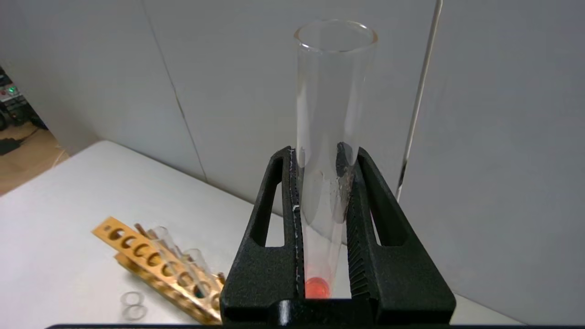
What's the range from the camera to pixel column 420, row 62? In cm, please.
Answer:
27.0 centimeters
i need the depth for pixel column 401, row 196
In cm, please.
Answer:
37.7 centimeters
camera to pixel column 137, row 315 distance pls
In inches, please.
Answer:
17.3 inches
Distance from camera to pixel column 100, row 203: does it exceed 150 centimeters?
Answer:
no
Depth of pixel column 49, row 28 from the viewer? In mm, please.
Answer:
620 millimeters
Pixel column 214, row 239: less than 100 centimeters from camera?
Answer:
yes
